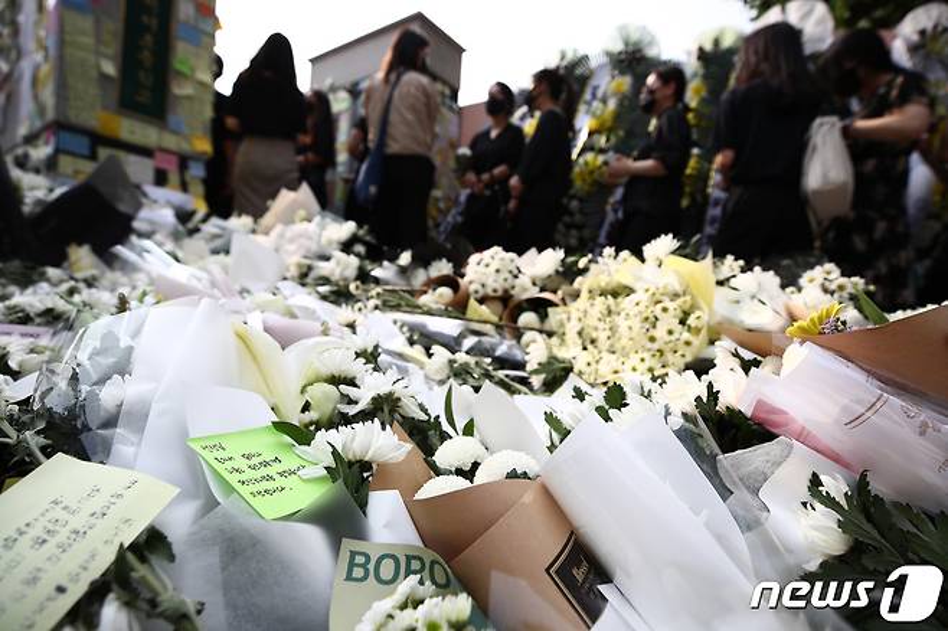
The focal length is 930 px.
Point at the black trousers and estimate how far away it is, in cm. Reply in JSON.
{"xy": [404, 202], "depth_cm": 389.2}
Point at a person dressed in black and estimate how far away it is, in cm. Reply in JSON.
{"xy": [876, 164], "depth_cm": 329.3}
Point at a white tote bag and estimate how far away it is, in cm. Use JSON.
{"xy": [827, 172], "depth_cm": 315.7}
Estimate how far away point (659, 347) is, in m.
1.738
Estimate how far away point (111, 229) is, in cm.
249.0
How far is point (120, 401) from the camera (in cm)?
125.8
